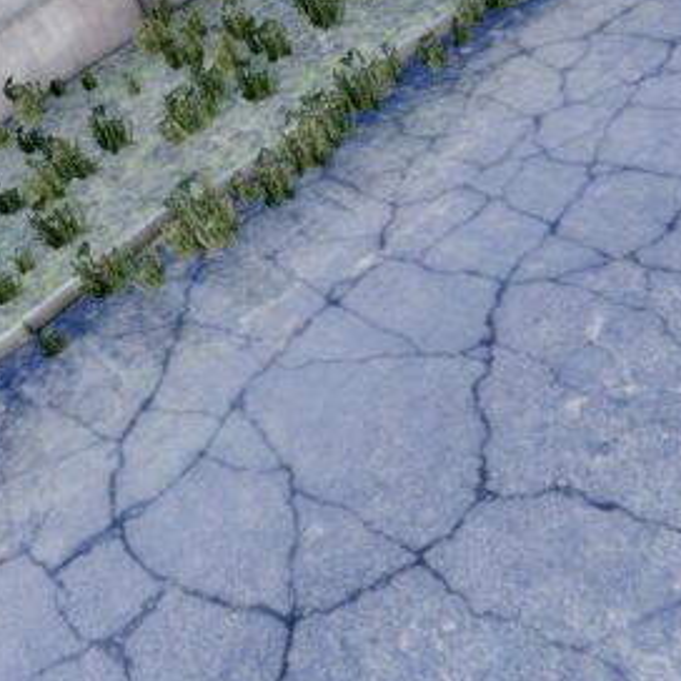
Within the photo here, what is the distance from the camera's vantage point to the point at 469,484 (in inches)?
154

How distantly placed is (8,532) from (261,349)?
5.73 feet

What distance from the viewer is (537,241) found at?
4780 mm

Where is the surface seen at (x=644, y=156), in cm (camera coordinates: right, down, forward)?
(172, -112, 500)

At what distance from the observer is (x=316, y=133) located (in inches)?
224

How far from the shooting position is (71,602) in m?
4.01

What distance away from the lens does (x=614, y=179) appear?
4.95 metres

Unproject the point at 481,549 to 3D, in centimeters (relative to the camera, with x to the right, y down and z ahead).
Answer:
(54, 82, 370)

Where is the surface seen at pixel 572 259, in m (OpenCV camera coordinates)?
(1.20, -0.48, 4.63)

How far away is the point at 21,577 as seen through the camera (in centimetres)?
418

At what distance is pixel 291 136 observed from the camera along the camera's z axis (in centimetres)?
574

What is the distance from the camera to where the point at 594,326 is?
14.1 ft

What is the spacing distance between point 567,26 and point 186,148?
3.12 metres

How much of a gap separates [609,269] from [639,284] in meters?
0.17

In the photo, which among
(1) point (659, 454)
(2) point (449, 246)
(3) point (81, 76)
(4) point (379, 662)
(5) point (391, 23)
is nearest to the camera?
(4) point (379, 662)

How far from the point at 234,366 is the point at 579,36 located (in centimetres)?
359

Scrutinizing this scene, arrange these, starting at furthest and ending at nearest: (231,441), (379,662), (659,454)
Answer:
(231,441) → (659,454) → (379,662)

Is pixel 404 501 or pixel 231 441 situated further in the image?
pixel 231 441

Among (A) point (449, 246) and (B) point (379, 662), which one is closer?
(B) point (379, 662)

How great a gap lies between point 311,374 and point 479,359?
885mm

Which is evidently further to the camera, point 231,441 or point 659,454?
point 231,441

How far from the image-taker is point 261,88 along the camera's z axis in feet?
22.1

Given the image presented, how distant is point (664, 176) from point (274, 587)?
10.2 feet
